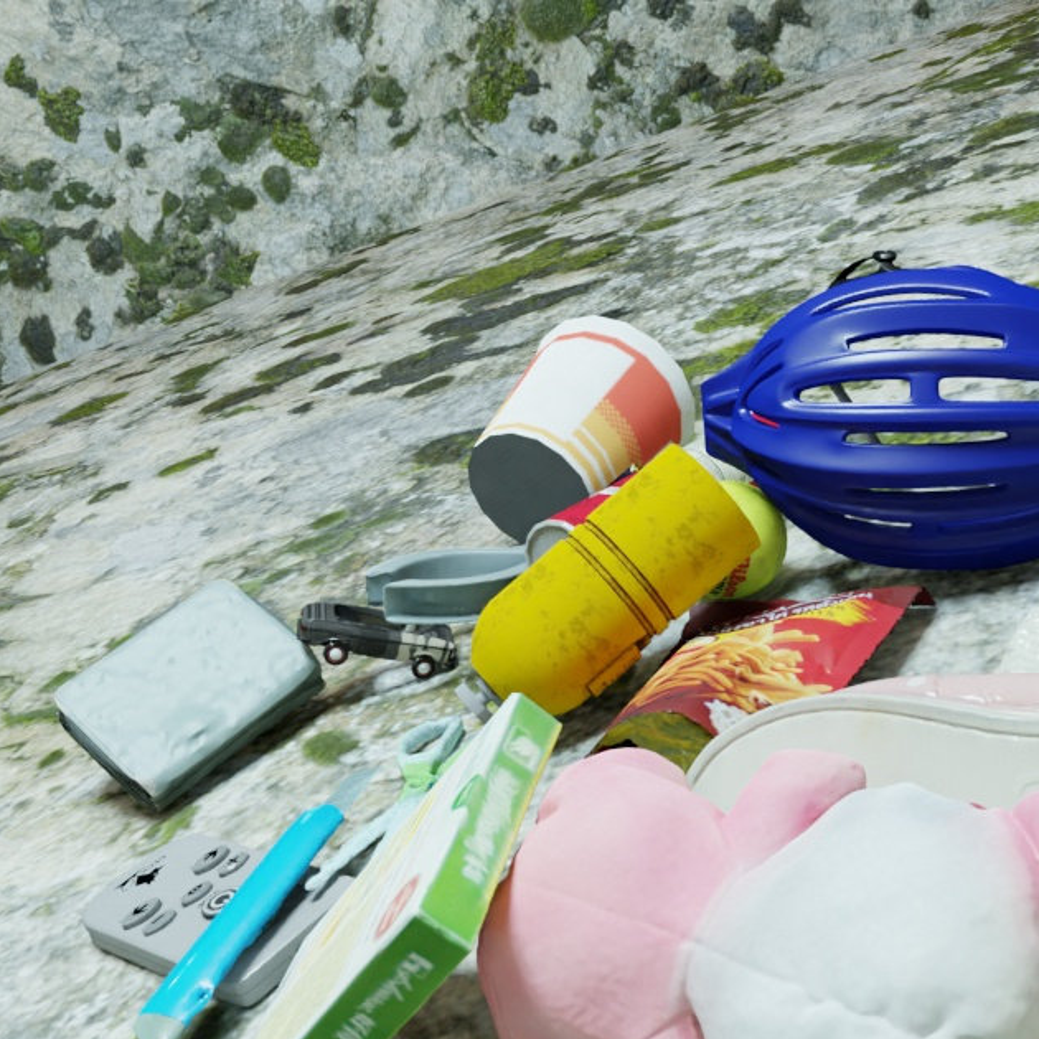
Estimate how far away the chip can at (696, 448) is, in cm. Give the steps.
Edge pixels: (524, 546), (738, 469)
Physical size across the line of sight ~ 13.4 cm
Size in the image = sqrt((738 - 524)**2 + (546 - 469)**2) = 227 px
Focal length ~ 1510 px
Depth = focal length * physical size / size in the image = 1510 * 13.4 / 227 = 89.1 cm
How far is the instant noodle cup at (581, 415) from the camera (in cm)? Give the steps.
Edge pixels: (469, 484), (675, 360)
Physical size across the line of sight ~ 16.1 cm
Size in the image = sqrt((675 - 469)**2 + (484 - 360)**2) = 240 px
Depth = focal length * physical size / size in the image = 1510 * 16.1 / 240 = 101.3 cm
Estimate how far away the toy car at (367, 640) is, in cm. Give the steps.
Edge pixels: (297, 627), (457, 653)
Physical size across the line of sight ~ 9.5 cm
Size in the image = sqrt((457 - 297)**2 + (653 - 627)**2) = 162 px
Depth = focal length * physical size / size in the image = 1510 * 9.5 / 162 = 88.5 cm
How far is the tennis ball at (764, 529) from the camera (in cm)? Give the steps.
Edge pixels: (748, 482), (737, 598)
Physical size across the line of sight ~ 6.4 cm
Size in the image = sqrt((748 - 737)**2 + (598 - 482)**2) = 117 px
Depth = focal length * physical size / size in the image = 1510 * 6.4 / 117 = 82.6 cm
